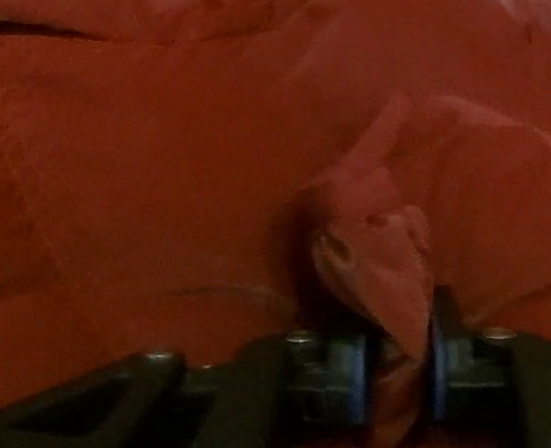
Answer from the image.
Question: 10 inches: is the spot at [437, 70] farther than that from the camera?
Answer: No

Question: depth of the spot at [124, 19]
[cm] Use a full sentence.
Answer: Measured from the camera, the spot at [124, 19] is 16.7 centimeters away.

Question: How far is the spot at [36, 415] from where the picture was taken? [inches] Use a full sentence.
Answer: The camera sees the spot at [36, 415] at a depth of 3.0 inches.

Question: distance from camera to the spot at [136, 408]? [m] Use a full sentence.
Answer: From where the picture was taken, the spot at [136, 408] is about 0.075 meters away.

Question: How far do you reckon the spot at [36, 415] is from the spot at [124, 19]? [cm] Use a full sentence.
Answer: The distance of the spot at [36, 415] from the spot at [124, 19] is about 12.3 centimeters.

